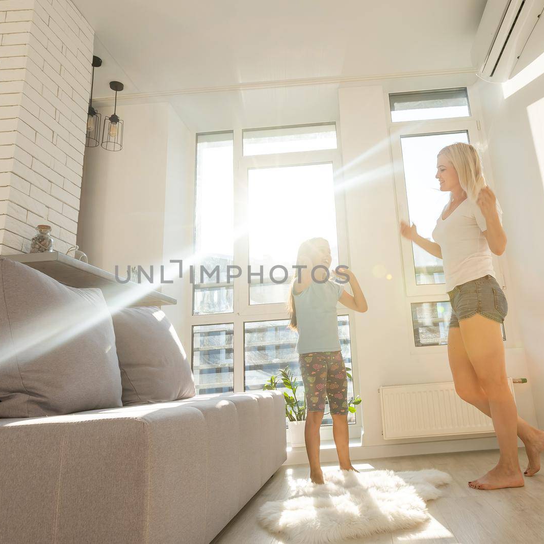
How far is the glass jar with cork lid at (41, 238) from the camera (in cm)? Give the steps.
Endpoints: (40, 224), (40, 252)
Real span ≈ 14.4 cm
Span in the image = 252 - 224 = 28 px
Focal length ≈ 450 px
Depth = focal length × real span / span in the image = 450 × 14.4 / 28 = 231.4 cm
